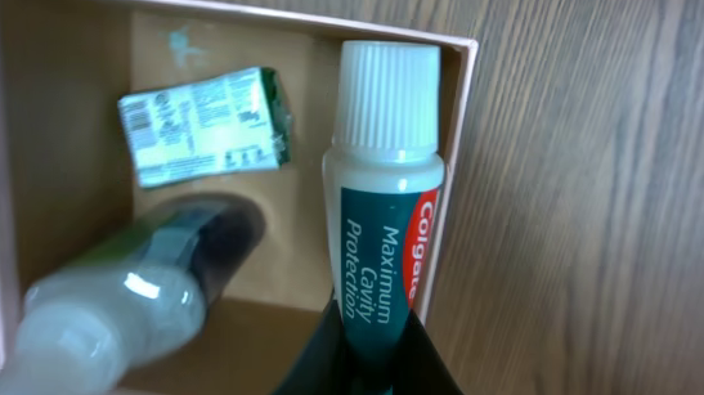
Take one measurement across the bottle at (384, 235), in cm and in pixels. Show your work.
Actual size ≈ 5.7 cm
Endpoints: (384, 43), (384, 368)
Size in pixels = 368 − 43 = 325 px
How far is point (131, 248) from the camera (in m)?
0.197
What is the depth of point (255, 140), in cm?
23.3
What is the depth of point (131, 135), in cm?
23.4
